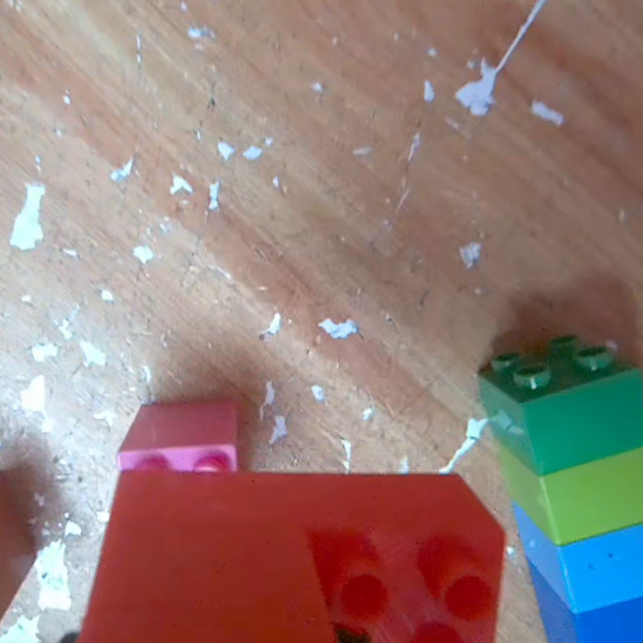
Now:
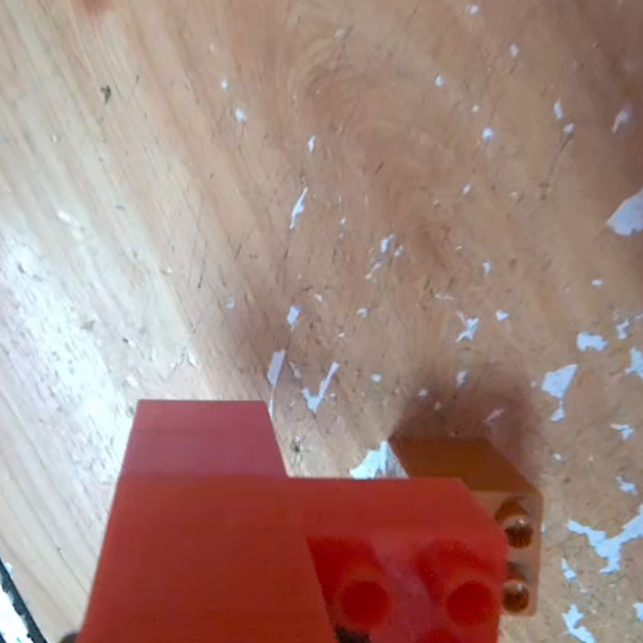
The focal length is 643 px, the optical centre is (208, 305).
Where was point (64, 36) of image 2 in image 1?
out of view
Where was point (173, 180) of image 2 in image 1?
out of view
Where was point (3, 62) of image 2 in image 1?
out of view
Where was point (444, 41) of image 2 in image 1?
out of view
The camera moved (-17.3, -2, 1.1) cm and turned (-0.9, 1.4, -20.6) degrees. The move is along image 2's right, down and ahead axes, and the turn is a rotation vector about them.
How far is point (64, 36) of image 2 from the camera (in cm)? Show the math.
Match in image 1: out of view, so can't triangulate
Estimated depth ~ 19.5 cm
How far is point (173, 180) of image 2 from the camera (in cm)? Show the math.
Match in image 1: out of view, so can't triangulate
Estimated depth ~ 19.8 cm
